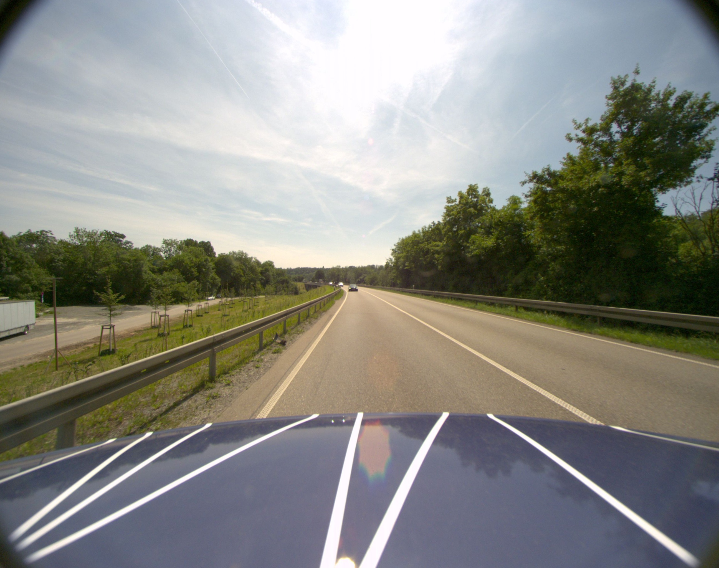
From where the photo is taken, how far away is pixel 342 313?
14356 mm

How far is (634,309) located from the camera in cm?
947

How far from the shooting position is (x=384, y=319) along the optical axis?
11.5 m

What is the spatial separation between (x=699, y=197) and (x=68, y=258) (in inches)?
3424

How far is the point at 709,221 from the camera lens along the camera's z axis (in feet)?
30.5

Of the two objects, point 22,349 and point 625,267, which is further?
point 22,349

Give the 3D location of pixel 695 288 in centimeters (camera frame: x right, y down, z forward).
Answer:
(1012, 4, 763)

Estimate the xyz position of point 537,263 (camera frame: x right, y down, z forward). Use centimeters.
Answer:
(1063, -143, 1521)

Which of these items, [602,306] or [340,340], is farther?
[602,306]

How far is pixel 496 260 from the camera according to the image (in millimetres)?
18358

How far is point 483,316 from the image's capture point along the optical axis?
11.8 meters

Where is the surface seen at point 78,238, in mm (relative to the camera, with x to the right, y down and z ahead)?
(-65324, -11274, 58334)

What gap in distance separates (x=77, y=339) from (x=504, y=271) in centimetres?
3576

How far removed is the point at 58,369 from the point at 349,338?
15975 millimetres

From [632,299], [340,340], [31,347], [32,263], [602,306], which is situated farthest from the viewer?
[32,263]

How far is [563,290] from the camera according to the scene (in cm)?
1207

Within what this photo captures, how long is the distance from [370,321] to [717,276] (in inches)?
422

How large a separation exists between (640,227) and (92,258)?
8932cm

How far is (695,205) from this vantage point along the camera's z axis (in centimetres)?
916

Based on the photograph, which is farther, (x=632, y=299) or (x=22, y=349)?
(x=22, y=349)

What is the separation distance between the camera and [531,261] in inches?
624

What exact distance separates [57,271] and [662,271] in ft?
286

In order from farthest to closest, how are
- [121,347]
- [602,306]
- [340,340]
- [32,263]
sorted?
[32,263] → [121,347] → [602,306] → [340,340]
